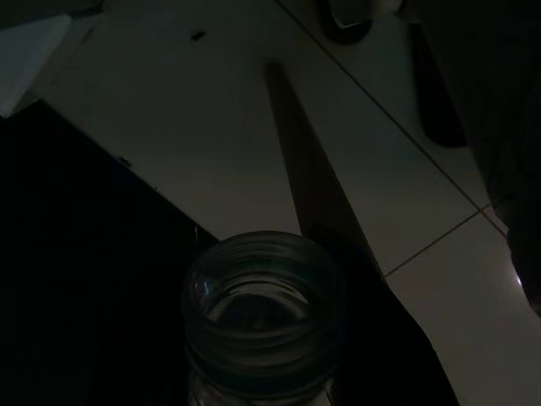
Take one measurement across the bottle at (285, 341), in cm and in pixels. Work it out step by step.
Physical span ≈ 2.6 cm
Opposite edges: (186, 341), (342, 341)
Span in the image = 342 − 186 = 156 px
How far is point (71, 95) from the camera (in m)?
0.621
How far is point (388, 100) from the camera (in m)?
0.572
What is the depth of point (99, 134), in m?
0.648
